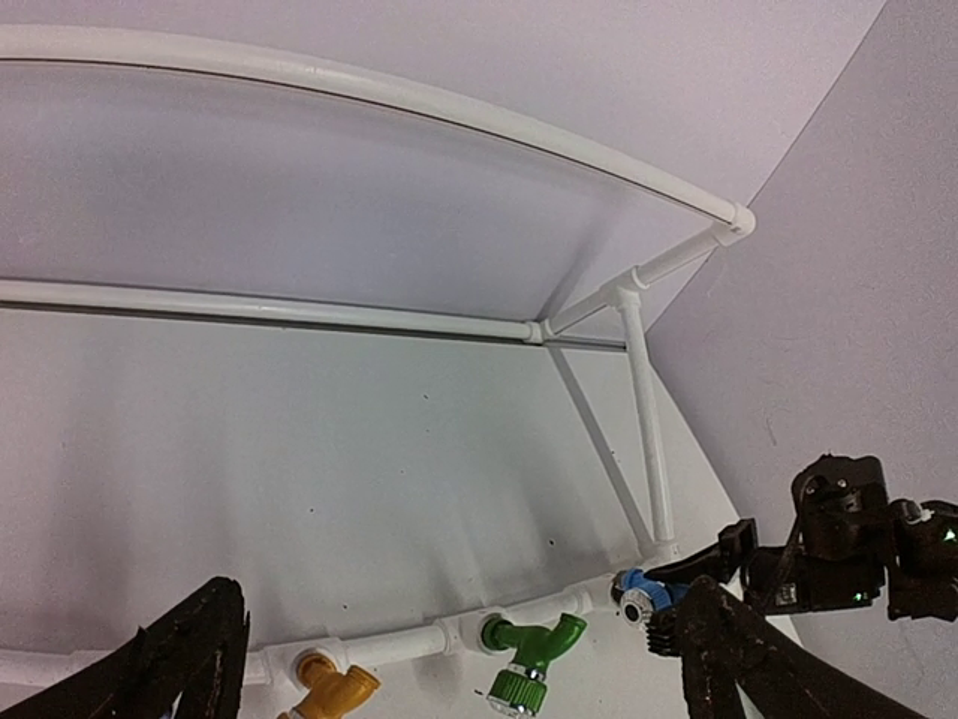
the yellow faucet near (337, 692) sideways correction (meters; use signs: + is right) ... -0.073
TCP line-up move for the pipe near (201, 59) (meters; use signs: + is right and down) ... [-0.150, -0.137]
wrist-cam TCP alignment to the green faucet near (517, 695) (meters; count right and down as positive) ... [0.034, 0.249]
Fingers up or down in cam image for the yellow faucet near (337, 692) ... down
depth at the green faucet near (517, 695) (meters) ... 0.290
